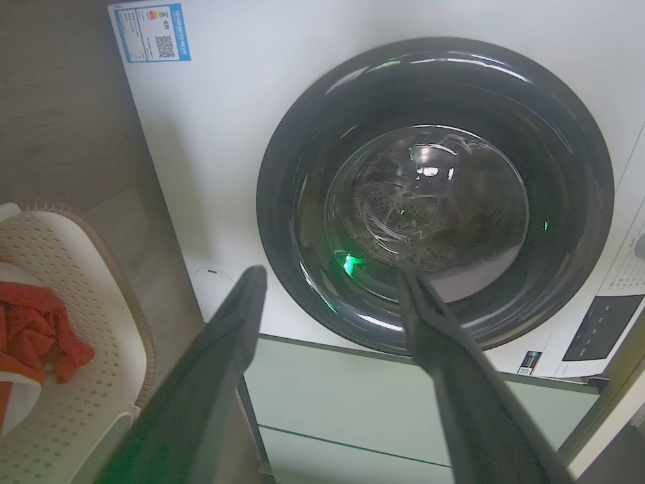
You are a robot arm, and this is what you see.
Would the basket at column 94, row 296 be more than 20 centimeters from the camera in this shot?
Yes
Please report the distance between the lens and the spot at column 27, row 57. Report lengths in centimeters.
39.2 centimeters
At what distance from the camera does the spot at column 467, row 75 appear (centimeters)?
35.4 centimeters
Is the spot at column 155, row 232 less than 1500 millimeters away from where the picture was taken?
Yes
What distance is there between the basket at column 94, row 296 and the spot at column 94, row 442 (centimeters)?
17.0 centimeters
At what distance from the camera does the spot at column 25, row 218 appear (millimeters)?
317 millimeters
